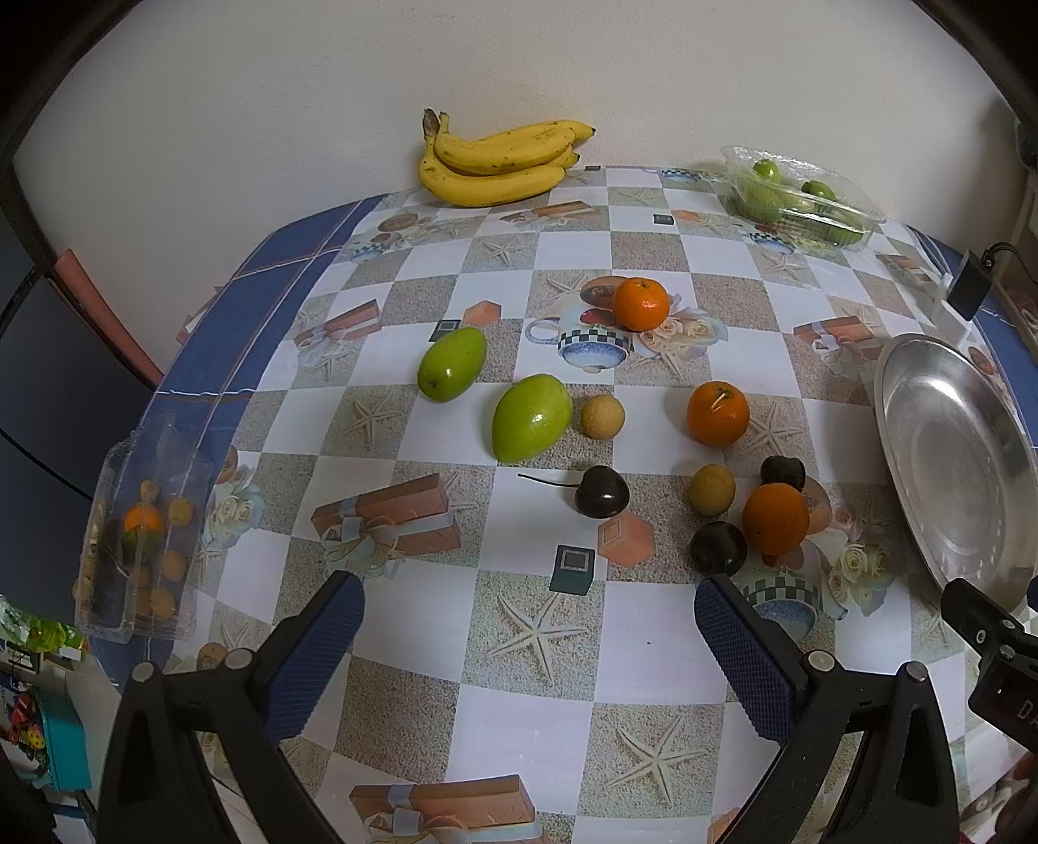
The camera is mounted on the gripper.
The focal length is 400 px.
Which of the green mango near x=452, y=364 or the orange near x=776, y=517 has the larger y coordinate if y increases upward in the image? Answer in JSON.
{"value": "the green mango"}

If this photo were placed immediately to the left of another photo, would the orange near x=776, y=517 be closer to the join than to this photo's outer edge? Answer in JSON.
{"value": "yes"}

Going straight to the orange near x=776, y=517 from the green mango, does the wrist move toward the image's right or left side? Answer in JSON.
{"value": "right"}

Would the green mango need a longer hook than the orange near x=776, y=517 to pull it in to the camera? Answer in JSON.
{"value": "yes"}

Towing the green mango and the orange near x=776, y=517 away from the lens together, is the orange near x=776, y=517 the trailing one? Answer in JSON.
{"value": "yes"}

